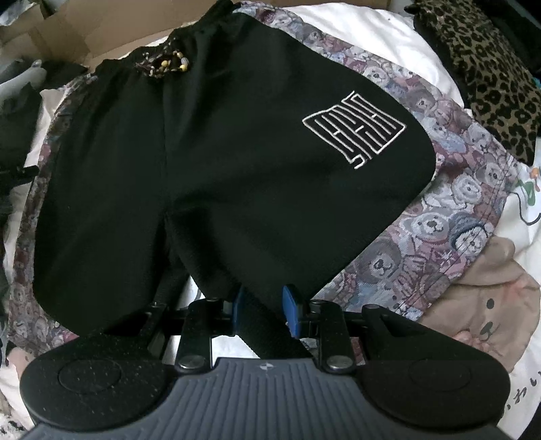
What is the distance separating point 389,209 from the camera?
209mm

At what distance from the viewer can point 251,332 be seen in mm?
186

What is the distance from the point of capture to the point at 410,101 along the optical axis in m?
0.239

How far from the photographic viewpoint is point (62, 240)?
24.9 cm

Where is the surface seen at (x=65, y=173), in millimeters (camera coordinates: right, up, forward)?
(-309, 82, 279)

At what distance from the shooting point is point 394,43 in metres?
0.281

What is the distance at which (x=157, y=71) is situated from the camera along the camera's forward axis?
0.288 meters

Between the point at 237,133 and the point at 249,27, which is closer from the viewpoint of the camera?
the point at 237,133

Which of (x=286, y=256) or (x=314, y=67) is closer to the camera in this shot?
(x=286, y=256)

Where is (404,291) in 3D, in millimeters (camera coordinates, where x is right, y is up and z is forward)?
(112, -53, 185)

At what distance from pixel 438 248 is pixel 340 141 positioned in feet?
0.458

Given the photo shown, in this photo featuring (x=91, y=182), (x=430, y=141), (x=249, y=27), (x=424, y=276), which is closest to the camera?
(x=424, y=276)

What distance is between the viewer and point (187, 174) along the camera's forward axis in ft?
0.797

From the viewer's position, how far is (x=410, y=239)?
0.644 ft

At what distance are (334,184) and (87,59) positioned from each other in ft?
2.568

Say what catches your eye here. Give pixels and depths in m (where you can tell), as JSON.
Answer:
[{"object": "drawstring", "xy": [167, 64], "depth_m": 0.293}, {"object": "leopard-print cloth", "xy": [480, 68]}, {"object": "shorts", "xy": [210, 169], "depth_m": 0.242}, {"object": "white maze-like emblem", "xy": [353, 130], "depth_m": 0.237}]

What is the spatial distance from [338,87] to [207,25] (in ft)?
0.875

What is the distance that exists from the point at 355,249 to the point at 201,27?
422mm
